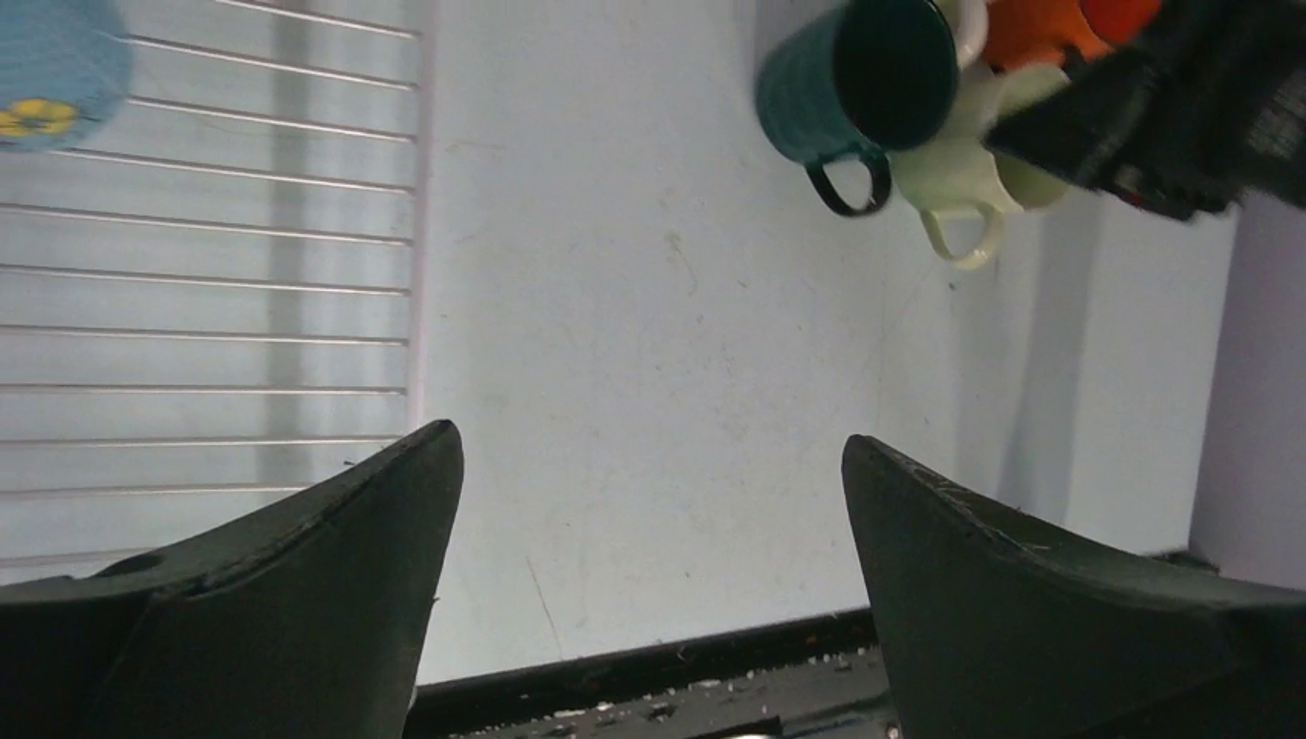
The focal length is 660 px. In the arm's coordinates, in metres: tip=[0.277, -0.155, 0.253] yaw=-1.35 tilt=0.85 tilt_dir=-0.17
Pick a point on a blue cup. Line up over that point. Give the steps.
Blue cup: pixel (54, 71)
Going straight down, the gripper lands at: (480, 357)
Offset right in the picture ≈ -0.174 m
Offset up in the picture ≈ 0.129 m
Picture right, in the arm's axes = (cos(yaw), sin(yaw)) = (cos(-1.35), sin(-1.35)) = (0.219, -0.976)
Picture up, in the arm's axes = (-sin(yaw), cos(yaw)) = (0.976, 0.219)
Move = offset right * picture right + offset up * picture up = -0.174 * (0.219, -0.976) + 0.129 * (0.976, 0.219) = (0.088, 0.198) m
New position = tip + move = (0.277, -0.155) + (0.088, 0.198) = (0.365, 0.043) m
Length of the move = sqrt(0.088^2 + 0.198^2) = 0.217 m
Lined up already (within 0.02 m)? 0.217 >= 0.02, so no
